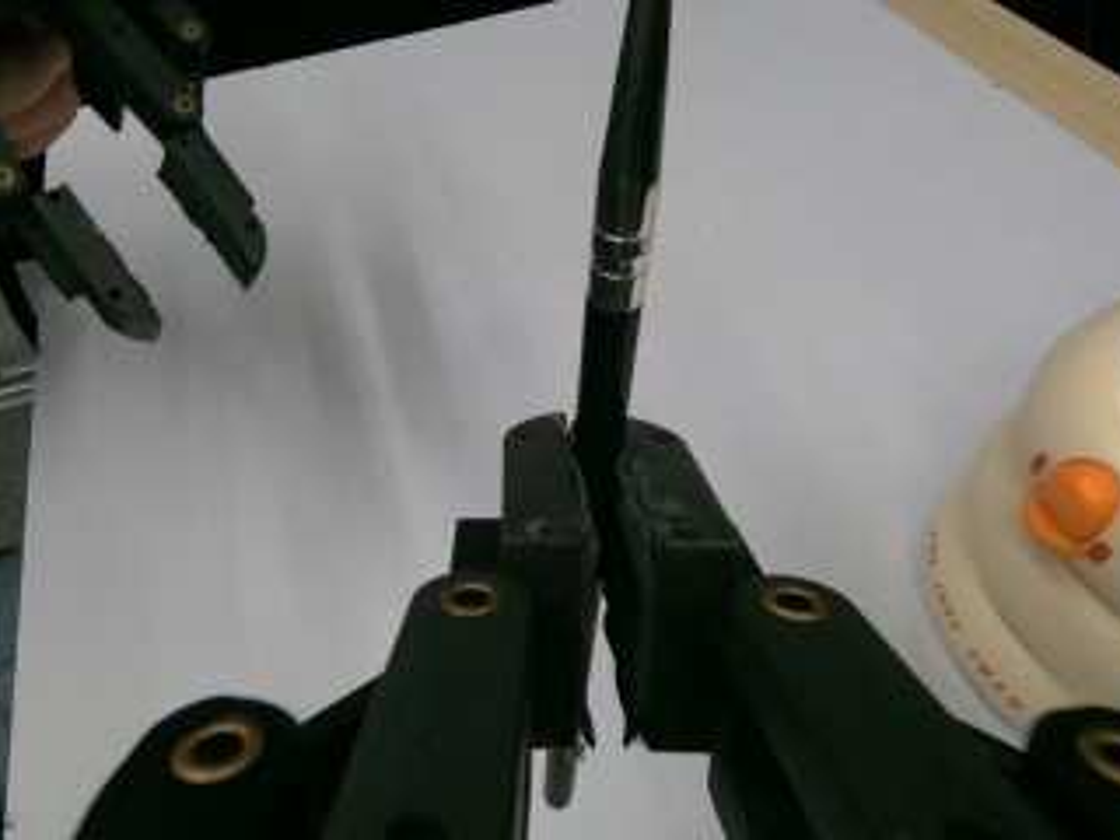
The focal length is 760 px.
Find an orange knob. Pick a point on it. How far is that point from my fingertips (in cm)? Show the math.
Where the fingertips would meet: at (570, 464), depth ≈ 11.2 cm
Orange knob: at (1072, 502), depth ≈ 15.7 cm
Forward = object depth - fingertip depth = 15.7 - 11.2 = 4.5 cm
Right of the fingertips ≈ 10.8 cm
Down from the fingertips ≈ 1.1 cm
Total distance = √(forward² + right² + down²) = √(4.5² + 10.8² + 1.1²) = 11.8 cm
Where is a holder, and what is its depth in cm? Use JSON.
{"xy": [1118, 509], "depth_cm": 15.2}
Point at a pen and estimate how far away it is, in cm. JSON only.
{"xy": [621, 225], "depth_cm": 7.6}
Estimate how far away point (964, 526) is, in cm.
21.4
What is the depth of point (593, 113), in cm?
41.6
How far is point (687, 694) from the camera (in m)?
0.076
